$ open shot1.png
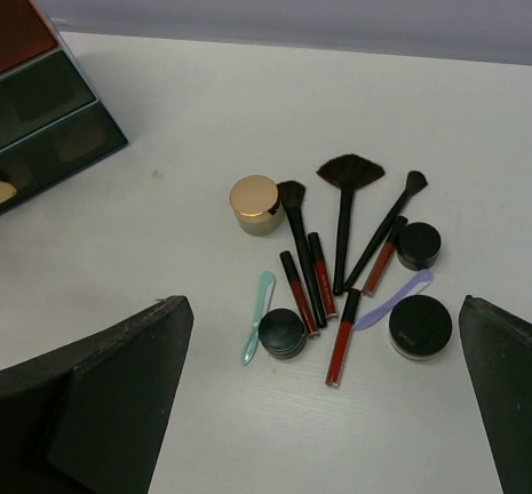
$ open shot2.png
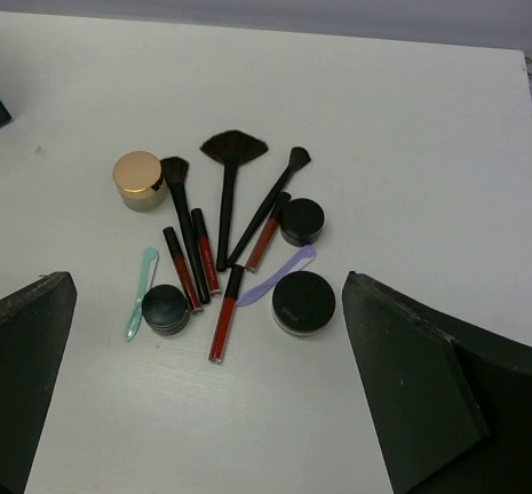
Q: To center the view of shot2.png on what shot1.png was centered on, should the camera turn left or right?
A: left
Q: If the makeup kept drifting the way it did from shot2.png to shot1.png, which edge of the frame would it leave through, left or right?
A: right
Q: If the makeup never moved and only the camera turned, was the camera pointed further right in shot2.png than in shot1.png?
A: yes
